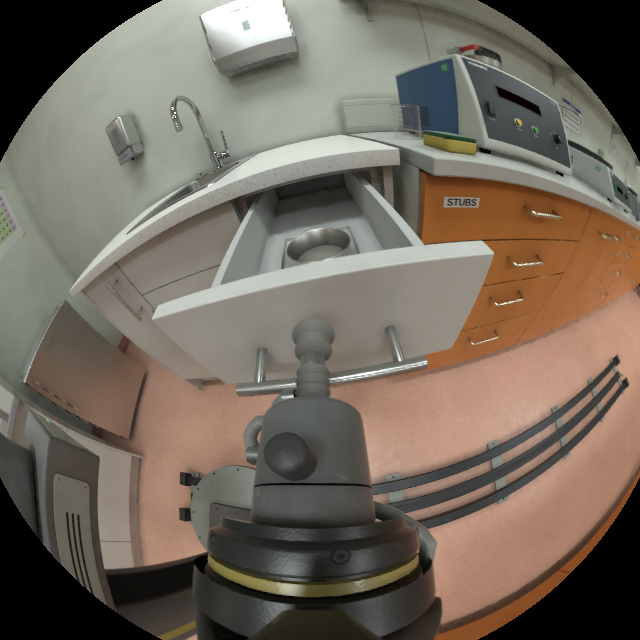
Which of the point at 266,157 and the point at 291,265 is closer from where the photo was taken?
the point at 291,265

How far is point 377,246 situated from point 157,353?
0.943 metres

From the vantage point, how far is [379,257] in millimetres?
132

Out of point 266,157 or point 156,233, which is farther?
point 266,157

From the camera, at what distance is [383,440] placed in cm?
75.5

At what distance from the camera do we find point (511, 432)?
0.592 m

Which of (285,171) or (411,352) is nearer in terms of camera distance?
(411,352)

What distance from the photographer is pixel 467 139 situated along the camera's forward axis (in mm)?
199

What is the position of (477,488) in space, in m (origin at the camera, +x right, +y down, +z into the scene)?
(0.619, 0.662, 0.492)

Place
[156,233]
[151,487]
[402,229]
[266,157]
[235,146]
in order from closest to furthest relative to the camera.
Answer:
[402,229], [156,233], [266,157], [235,146], [151,487]

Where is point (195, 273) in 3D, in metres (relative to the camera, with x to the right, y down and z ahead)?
(-0.313, -0.117, 0.469)

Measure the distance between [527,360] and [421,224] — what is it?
1102 millimetres

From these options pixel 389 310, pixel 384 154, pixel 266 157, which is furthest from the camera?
pixel 266 157

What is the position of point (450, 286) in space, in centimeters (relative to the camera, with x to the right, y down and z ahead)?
(9.9, -2.5, 14.1)

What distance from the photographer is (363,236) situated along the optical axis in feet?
1.100

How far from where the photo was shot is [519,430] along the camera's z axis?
58.0 cm

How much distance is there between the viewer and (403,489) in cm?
60.6

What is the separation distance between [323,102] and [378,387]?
48.44 inches

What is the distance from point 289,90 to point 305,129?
0.193 metres

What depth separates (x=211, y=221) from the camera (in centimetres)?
36.9

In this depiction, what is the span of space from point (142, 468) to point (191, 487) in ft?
1.523

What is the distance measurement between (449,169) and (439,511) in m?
1.036

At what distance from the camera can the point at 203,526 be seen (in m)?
0.417
